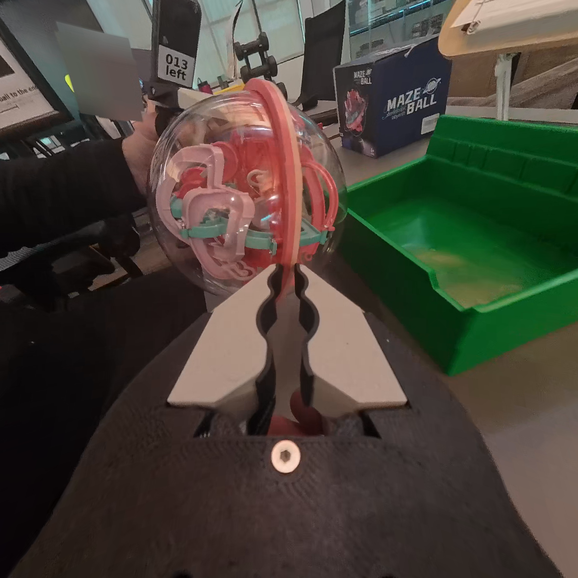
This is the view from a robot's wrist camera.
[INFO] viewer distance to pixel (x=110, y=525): 4.1 cm
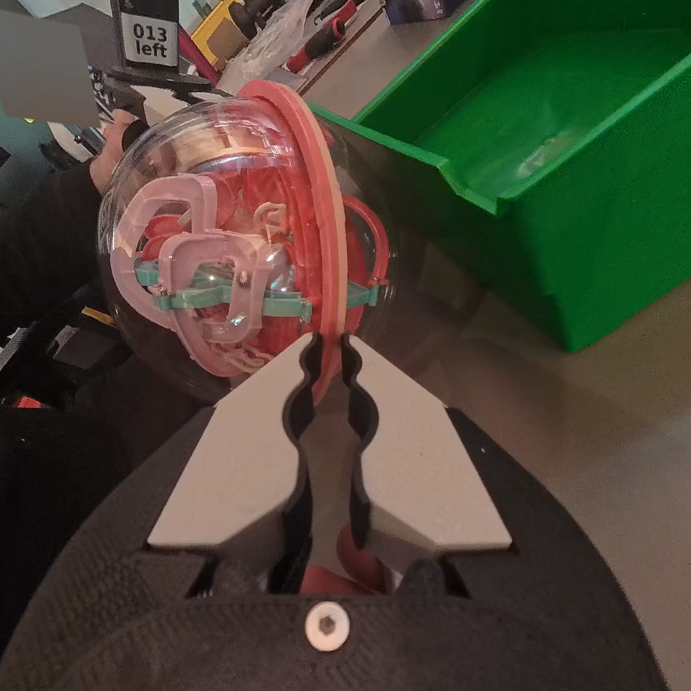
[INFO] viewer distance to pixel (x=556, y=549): 6.2 cm
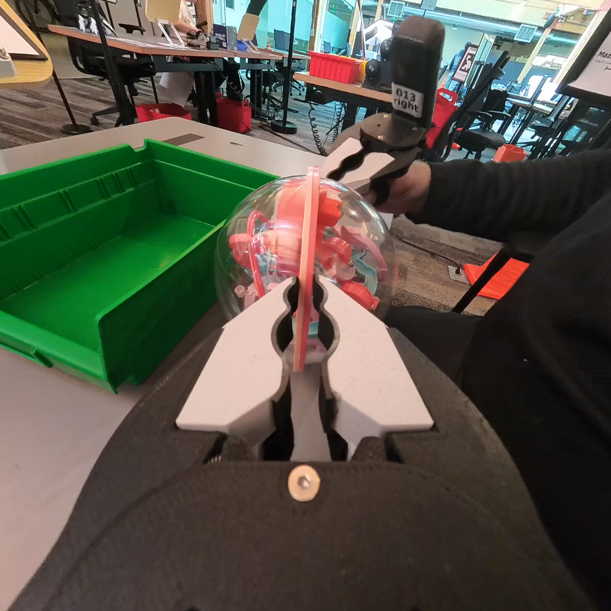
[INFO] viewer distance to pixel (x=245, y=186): 36.1 cm
